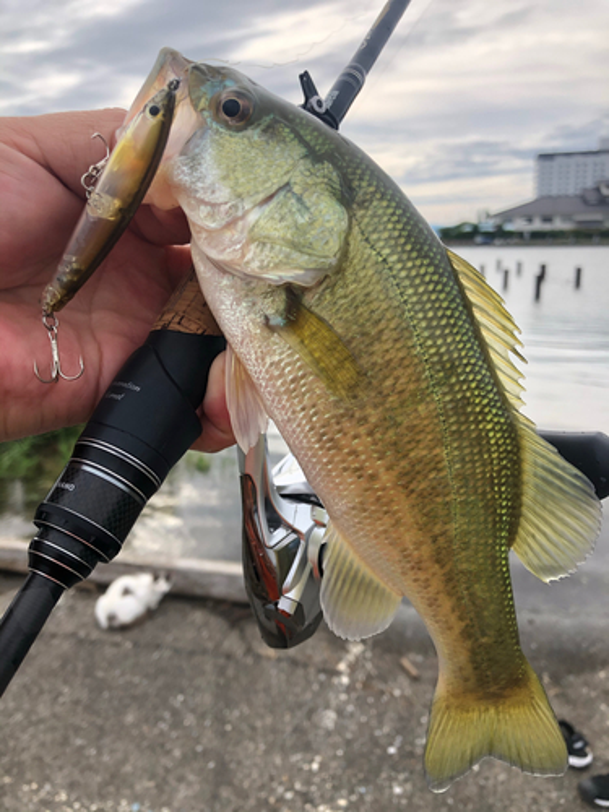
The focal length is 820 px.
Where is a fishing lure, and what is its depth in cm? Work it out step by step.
Position in the image: (109, 207)
Edge pixels: (34, 369), (174, 80)
Apparent size = sqrt((174 - 34)^2 + (369 - 80)^2) = 321 px
Actual size: about 9.0 cm
Depth = focal length * actual size / apparent size = 820 * 9.0 / 321 = 23.0 cm
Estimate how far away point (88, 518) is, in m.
0.260
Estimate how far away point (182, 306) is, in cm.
29.7
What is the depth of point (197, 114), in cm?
25.4
